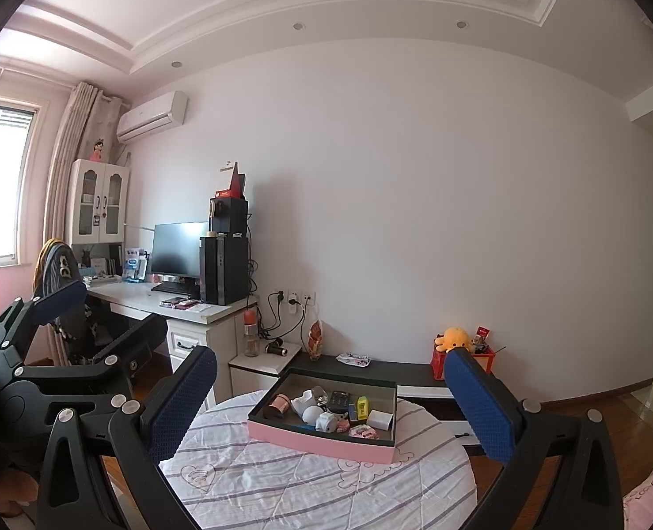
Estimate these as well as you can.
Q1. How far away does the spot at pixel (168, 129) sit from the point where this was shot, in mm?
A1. 1844 mm

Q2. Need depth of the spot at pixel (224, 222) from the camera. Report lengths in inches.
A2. 55.7 in

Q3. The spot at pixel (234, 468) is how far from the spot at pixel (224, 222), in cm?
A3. 127.9 cm

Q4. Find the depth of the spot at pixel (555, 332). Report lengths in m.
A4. 1.282 m

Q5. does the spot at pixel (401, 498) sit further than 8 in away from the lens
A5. yep

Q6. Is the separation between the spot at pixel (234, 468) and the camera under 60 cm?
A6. yep

